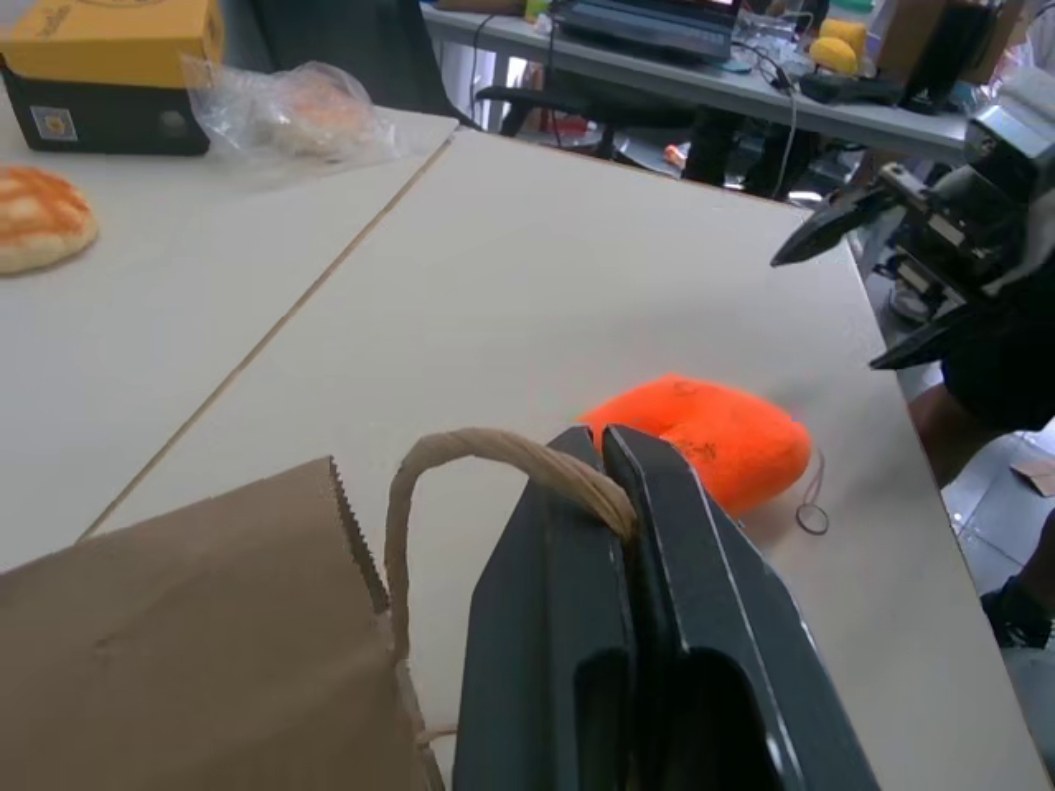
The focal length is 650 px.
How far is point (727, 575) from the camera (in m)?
0.063
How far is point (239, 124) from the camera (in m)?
0.544
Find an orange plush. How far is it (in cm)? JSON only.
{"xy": [745, 449], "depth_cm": 29.6}
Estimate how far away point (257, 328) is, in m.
0.390
